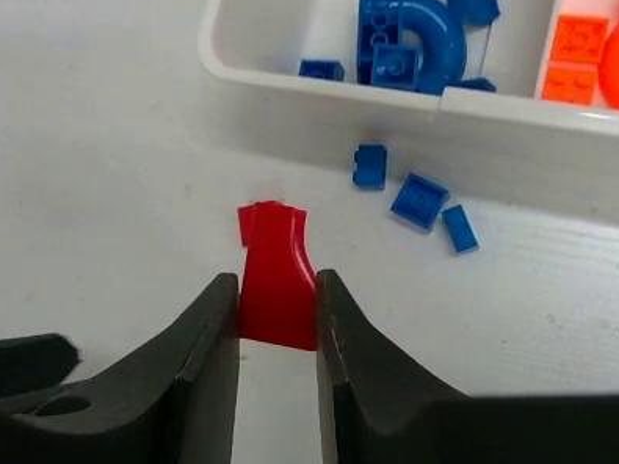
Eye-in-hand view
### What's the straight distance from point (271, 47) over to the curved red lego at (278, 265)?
My estimate is 12.0 centimeters.

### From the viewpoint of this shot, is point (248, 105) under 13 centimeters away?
No

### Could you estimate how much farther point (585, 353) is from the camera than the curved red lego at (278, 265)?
6.5 centimeters behind.

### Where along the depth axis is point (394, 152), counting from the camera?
The depth is 23.4 centimeters.

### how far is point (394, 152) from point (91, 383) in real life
About 16.9 centimeters, straight-line.

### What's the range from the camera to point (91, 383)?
Roughly 8.4 centimeters from the viewpoint.

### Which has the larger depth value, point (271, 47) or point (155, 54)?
Point (155, 54) is more distant.

